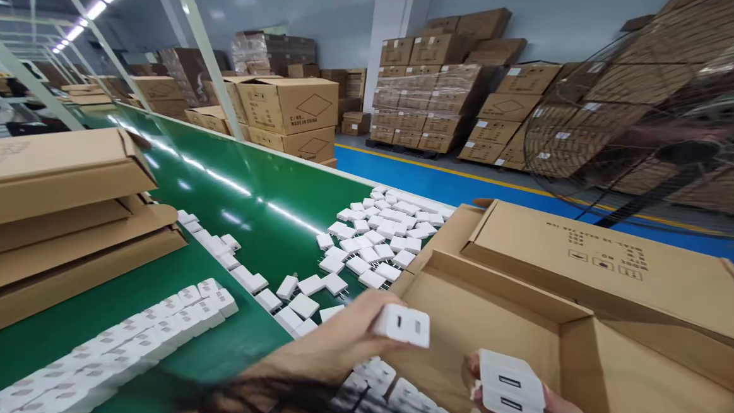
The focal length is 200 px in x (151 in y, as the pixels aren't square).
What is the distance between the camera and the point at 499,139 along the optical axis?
2270 mm

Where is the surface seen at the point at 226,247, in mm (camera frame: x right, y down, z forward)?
(-349, 133, 440)

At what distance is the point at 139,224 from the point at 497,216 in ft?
2.591

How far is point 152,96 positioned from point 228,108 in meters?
2.059

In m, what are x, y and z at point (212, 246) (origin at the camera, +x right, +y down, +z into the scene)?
(-0.395, 0.135, 0.447)

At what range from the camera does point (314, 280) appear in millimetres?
401

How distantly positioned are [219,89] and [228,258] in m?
1.158

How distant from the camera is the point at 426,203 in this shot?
2.274ft

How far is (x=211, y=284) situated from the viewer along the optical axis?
0.934 feet

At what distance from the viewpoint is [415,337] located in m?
0.195

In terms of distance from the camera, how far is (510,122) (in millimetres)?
2131

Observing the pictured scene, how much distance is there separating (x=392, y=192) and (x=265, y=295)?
21.98 inches

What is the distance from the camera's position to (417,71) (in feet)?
7.107

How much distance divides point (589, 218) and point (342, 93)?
4316mm

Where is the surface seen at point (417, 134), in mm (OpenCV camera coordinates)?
(557, -1126, 2552)

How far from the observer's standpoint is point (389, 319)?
196 millimetres

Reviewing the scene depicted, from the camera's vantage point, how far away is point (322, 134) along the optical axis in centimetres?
117.9

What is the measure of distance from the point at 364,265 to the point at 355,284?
2.24 inches
